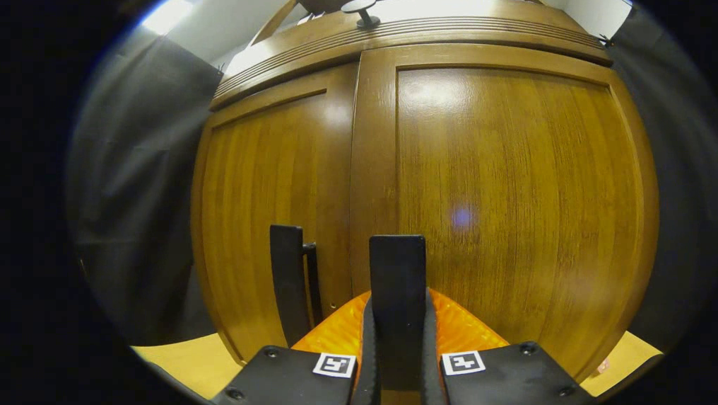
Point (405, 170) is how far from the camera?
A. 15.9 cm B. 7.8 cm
A. 15.9 cm
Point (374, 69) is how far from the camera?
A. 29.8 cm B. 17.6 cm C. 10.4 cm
B. 17.6 cm
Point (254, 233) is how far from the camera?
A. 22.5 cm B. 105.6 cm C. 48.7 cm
A. 22.5 cm
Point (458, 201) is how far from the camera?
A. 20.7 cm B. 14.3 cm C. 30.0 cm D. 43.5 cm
B. 14.3 cm
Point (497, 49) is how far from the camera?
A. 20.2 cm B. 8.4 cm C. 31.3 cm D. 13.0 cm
D. 13.0 cm
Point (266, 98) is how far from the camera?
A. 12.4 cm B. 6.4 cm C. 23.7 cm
C. 23.7 cm
